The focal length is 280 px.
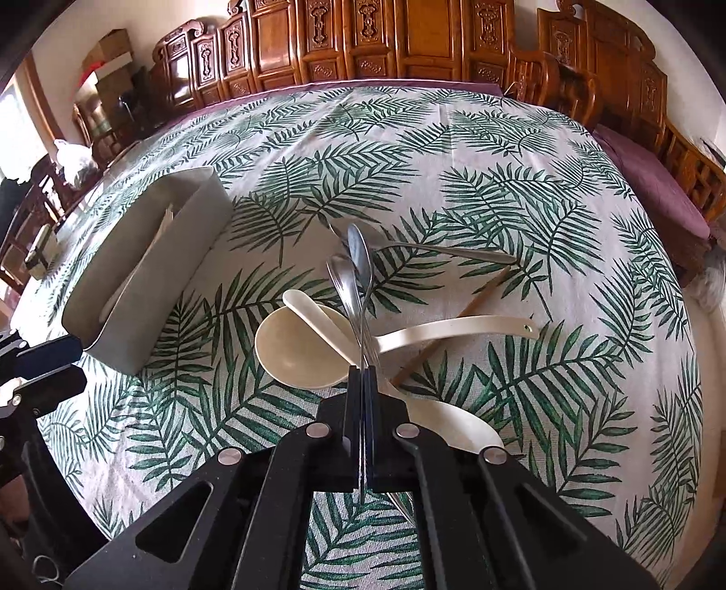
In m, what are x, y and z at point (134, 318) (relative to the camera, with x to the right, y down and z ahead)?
(-0.173, 0.009, 0.161)

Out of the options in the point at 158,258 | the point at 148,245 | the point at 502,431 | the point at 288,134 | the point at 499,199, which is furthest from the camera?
the point at 288,134

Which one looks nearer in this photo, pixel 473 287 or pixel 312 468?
pixel 312 468

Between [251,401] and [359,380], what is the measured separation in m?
0.087

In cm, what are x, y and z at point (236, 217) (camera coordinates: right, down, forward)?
(-12.8, -9.0, 25.5)

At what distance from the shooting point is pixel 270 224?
24.0 centimetres

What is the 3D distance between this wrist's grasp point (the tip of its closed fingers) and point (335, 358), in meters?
0.027

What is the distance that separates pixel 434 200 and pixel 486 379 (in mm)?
162

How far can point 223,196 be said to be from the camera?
234mm

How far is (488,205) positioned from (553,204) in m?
0.079

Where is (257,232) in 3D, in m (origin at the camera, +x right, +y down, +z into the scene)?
(-0.095, -0.068, 0.238)

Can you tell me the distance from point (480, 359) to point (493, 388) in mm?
20

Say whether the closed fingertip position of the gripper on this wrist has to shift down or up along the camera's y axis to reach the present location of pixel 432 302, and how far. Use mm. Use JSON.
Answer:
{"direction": "up", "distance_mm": 39}

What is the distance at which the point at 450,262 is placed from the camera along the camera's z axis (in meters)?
0.196

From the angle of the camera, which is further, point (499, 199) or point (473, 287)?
point (499, 199)

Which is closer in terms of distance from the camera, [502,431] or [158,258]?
[502,431]

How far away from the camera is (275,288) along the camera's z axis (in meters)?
0.200

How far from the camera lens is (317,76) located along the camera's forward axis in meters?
0.933

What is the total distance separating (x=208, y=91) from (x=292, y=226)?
1604 millimetres

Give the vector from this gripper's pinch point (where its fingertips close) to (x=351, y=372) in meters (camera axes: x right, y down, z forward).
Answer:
(-0.005, -0.008, -0.013)

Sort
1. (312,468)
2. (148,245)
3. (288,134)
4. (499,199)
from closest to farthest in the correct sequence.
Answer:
1. (312,468)
2. (499,199)
3. (148,245)
4. (288,134)

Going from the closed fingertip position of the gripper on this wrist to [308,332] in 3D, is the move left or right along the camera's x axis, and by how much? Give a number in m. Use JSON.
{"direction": "left", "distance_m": 0.031}

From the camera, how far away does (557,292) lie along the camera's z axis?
6.77 inches

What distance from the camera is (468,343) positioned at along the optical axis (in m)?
0.163

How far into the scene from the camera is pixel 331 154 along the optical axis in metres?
0.298

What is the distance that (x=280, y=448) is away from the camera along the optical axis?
0.071m

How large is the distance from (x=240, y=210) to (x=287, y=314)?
0.547 feet
